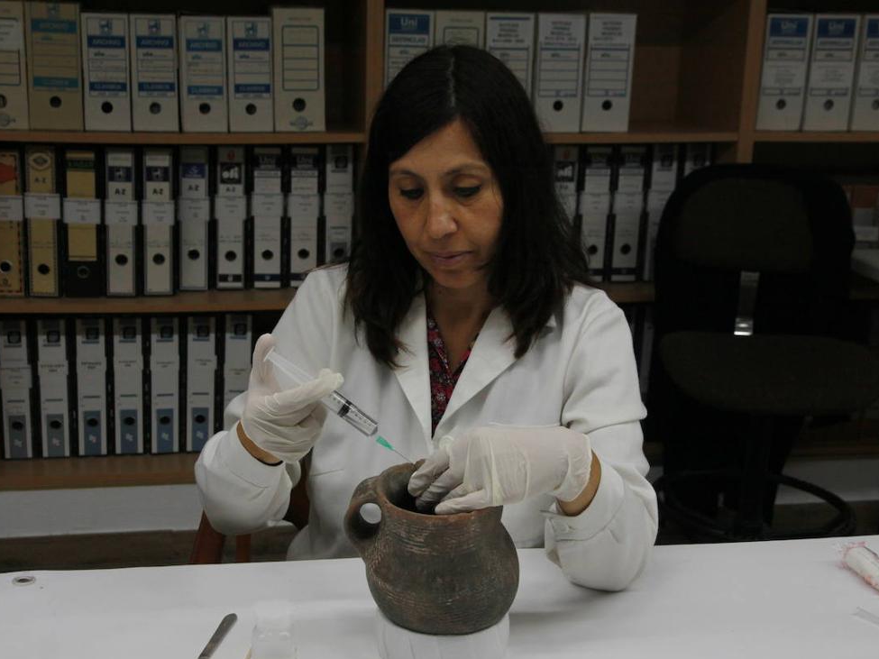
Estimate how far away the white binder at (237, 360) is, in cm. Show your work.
Edges: (230, 314), (226, 407)
True size ≈ 23.7 cm
Size in the image = √((230 − 226)² + (407 − 314)²) = 93 px
Focal length ≈ 1080 px
Distance from the camera = focal length × true size / size in the image = 1080 × 23.7 / 93 = 275.2 cm
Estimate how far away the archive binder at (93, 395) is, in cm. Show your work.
Edges: (91, 318), (91, 455)
True size ≈ 34.5 cm
Size in the image = 455 − 318 = 137 px
Distance from the camera = focal length × true size / size in the image = 1080 × 34.5 / 137 = 272.0 cm
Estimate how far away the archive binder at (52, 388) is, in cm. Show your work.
Edges: (52, 318), (54, 457)
True size ≈ 34.4 cm
Size in the image = √((54 − 52)² + (457 − 318)²) = 139 px
Distance from the camera = focal length × true size / size in the image = 1080 × 34.4 / 139 = 267.3 cm
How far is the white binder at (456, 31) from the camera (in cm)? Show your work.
Edges: (434, 28), (484, 28)
True size ≈ 12.0 cm
Size in the image = 484 − 434 = 50 px
Distance from the camera = focal length × true size / size in the image = 1080 × 12.0 / 50 = 259.2 cm
